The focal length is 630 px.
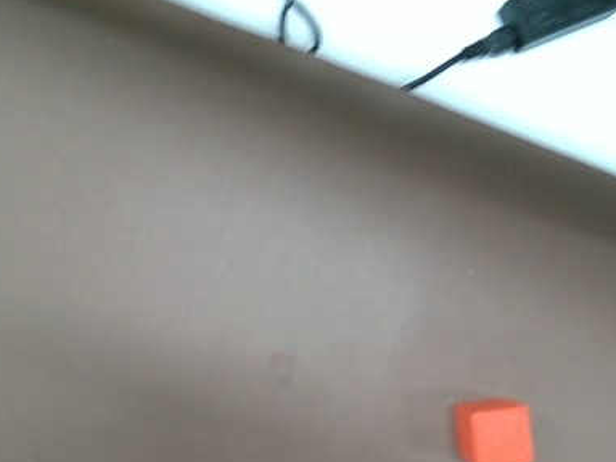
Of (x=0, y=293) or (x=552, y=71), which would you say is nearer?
(x=0, y=293)

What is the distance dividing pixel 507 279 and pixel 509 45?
0.723ft

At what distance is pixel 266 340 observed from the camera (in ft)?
1.823

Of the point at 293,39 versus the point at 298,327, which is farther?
the point at 293,39

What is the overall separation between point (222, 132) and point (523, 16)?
0.300m

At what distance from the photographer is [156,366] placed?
1.790 feet

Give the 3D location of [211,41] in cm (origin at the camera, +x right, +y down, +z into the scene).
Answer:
(-8.9, -17.3, 58.6)

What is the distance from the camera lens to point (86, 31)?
22.75 inches

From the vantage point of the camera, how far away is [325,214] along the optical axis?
0.575m

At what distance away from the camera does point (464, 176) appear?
0.589 metres

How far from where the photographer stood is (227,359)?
21.69 inches

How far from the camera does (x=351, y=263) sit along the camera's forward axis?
0.571m

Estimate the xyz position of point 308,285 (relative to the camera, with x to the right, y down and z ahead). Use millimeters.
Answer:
(0, 50, 565)

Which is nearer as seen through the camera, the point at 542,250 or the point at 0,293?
the point at 0,293

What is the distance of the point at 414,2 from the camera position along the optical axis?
0.609m

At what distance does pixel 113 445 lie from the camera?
534mm

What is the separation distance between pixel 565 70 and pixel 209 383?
17.62 inches

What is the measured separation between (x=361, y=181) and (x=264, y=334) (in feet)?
0.543

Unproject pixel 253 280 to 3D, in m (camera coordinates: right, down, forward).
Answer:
(-0.049, 0.046, 0.562)

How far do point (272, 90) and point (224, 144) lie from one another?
0.218 ft

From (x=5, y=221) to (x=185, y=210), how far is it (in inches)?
6.26
